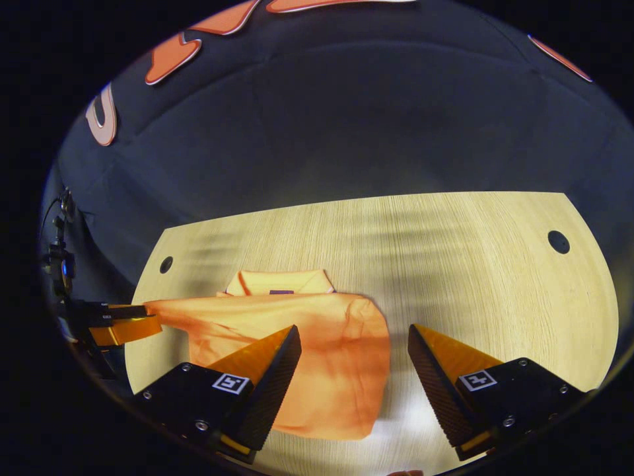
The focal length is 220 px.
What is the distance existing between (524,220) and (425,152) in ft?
0.699

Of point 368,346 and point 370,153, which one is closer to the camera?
point 368,346

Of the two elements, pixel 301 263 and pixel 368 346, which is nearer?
pixel 368 346

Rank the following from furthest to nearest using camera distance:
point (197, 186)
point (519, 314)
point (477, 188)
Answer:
point (197, 186) → point (477, 188) → point (519, 314)

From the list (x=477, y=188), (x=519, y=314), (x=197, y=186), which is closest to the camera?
(x=519, y=314)

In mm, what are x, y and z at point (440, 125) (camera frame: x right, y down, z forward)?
(133, -149, 180)

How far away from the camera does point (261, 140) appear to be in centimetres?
24.8

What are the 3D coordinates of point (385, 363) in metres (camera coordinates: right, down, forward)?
(0.065, 0.147, 0.175)

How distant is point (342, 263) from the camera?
281 millimetres

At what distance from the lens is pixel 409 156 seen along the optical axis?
23.7 centimetres

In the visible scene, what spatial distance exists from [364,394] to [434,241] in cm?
23.4

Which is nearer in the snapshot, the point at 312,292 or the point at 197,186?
the point at 312,292

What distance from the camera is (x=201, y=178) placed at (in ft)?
1.075

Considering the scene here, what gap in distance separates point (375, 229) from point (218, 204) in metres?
0.308

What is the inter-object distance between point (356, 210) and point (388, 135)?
0.513ft

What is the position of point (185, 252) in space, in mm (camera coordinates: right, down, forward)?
(-310, 34, 426)

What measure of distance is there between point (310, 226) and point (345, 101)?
0.225 metres

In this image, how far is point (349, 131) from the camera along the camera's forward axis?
22.0cm

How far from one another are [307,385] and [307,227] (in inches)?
10.32

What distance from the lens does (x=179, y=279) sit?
0.368 metres

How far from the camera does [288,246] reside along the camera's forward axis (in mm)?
334

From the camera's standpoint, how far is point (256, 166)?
0.963 feet

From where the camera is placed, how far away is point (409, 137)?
0.685 feet
